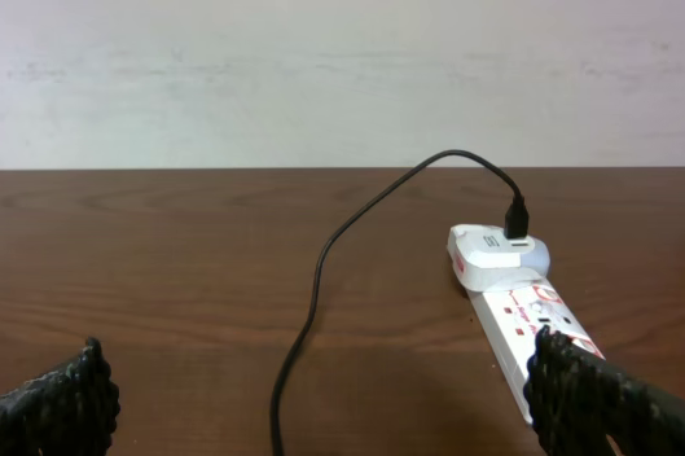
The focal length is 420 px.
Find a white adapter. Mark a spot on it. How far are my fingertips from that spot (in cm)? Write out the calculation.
Where the fingertips would meet: at (311, 385), depth ≈ 9.5 cm
White adapter: at (501, 266), depth ≈ 31.8 cm
Ahead = object depth - fingertip depth = 31.8 - 9.5 = 22.3 cm
Right of the fingertips ≈ 14.4 cm
Down from the fingertips ≈ -0.8 cm
Distance = √(ahead² + right² + down²) = √(22.3² + 14.4² + (-0.8)²) = 26.6 cm
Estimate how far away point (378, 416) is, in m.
0.268
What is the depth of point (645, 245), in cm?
42.0
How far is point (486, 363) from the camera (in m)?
0.300
